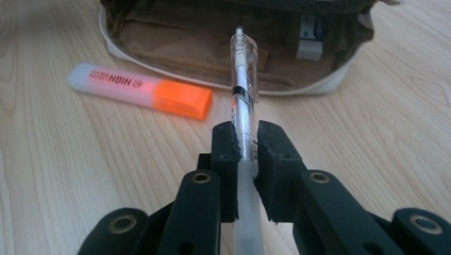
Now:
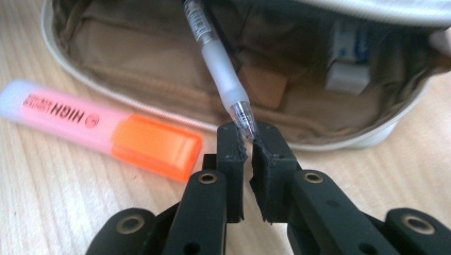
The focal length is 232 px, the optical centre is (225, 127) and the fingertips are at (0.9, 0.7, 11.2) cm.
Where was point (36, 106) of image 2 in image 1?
[98, 77]
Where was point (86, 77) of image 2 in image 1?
[132, 57]
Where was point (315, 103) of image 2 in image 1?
[289, 67]
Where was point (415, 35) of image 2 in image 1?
[352, 20]
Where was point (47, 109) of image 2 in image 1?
[106, 79]
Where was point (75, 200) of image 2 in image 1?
[124, 138]
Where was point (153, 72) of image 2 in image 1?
[177, 53]
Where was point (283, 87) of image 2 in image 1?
[266, 57]
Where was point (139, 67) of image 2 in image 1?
[167, 50]
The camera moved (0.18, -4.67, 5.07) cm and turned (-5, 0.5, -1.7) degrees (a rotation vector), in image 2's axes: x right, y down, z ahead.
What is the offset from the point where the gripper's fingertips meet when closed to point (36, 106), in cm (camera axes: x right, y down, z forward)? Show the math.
Same point in image 1: (98, 77)
Lens distortion: small
With the camera's turn undone = (98, 77) rotated by (5, -0.5, 1.7) degrees = (94, 51)
Parallax in x = 94 - 36 = 58 px
Pixels from centre = 94 - 225 = -131 px
Depth = (focal length * move right - pixels from centre * move ahead) / parallax = (232 * 0.18 - (-131) * 5.07) / 58 = (41.76 - (-664.17)) / 58 = 705.93 / 58 = 12.2 cm
Right of the camera = (x - centre x) * depth / focal length = (36 - 225) * 12.2 / 232 = -9.9 cm
Down from the camera = (y - centre y) * depth / focal length = (106 - 127) * 12.2 / 232 = -1.1 cm
From the fingertips = (right, down, depth) - fingertips = (-9.9, -1.1, 12.2) - (0.9, 0.7, 11.2) = (-10.8, -1.8, 1.0) cm
Between the fingers? no
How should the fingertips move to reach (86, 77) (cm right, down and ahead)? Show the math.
Same point in image 1: (132, 57)
Lens distortion: small
With the camera's turn undone = (132, 57) rotated by (5, -0.5, 1.7) degrees = (129, 31)
Parallax in y = 31 - 77 = -46 px
Pixels from centre = 31 - 127 = -96 px
Depth = (focal length * move down - pixels from centre * move ahead) / parallax = (232 * (-4.67) - (-96) * 5.07) / (-46) = (-1083.44 - (-486.72)) / (-46) = -596.72 / (-46) = 13.0 cm
Right of the camera = (x - centre x) * depth / focal length = (86 - 225) * 13.0 / 232 = -7.8 cm
Down from the camera = (y - centre y) * depth / focal length = (77 - 127) * 13.0 / 232 = -2.8 cm
From the fingertips = (right, down, depth) - fingertips = (-7.8, -2.8, 13.0) - (0.9, 0.7, 11.2) = (-8.7, -3.5, 1.8) cm
Between the fingers? no
